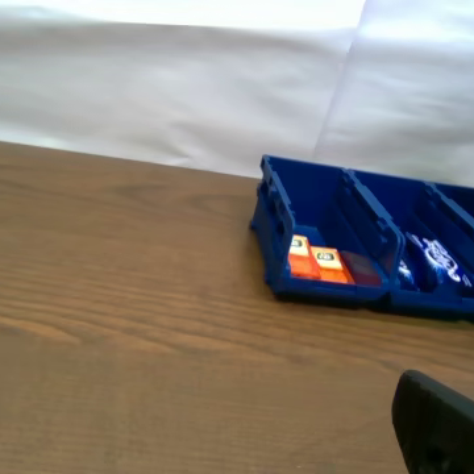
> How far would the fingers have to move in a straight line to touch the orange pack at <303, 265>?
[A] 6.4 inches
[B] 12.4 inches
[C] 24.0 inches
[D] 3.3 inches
B
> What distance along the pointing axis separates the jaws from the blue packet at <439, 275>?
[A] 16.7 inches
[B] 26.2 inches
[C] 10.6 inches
C
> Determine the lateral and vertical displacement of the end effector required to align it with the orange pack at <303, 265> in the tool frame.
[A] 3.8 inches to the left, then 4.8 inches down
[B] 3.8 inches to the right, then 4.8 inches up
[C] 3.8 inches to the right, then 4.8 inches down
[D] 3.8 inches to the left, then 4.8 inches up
C
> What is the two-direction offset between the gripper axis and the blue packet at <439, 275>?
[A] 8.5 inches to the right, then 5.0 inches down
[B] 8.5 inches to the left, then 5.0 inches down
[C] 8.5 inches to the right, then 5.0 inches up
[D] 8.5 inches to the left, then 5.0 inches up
A
